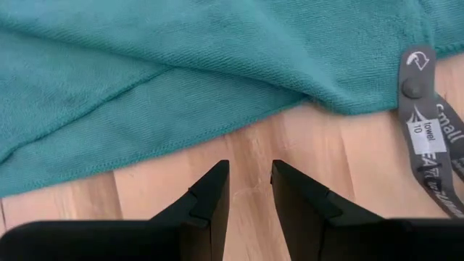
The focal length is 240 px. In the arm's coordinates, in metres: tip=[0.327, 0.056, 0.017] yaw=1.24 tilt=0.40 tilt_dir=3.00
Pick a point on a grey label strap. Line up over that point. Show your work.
Grey label strap: at (428, 124)
Going straight down, the gripper lands at: (253, 165)
Gap right in the picture ≈ 0.089 m
Gap up in the picture ≈ 0.023 m
Picture right, in the arm's axes = (cos(yaw), sin(yaw)) = (cos(1.24), sin(1.24)) = (0.325, 0.946)
Picture up, in the arm's axes = (-sin(yaw), cos(yaw)) = (-0.946, 0.325)
Move = gap right · picture right + gap up · picture up = 0.089 · (0.325, 0.946) + 0.023 · (-0.946, 0.325) = (0.007, 0.092) m
Goal = tip + move = (0.327, 0.056) + (0.007, 0.092) = (0.334, 0.148) m
Distance to move = √(0.007² + 0.092²) = 0.092 m
Lined up to begin with (within 0.02 m)? 0.092 ≥ 0.02, so no
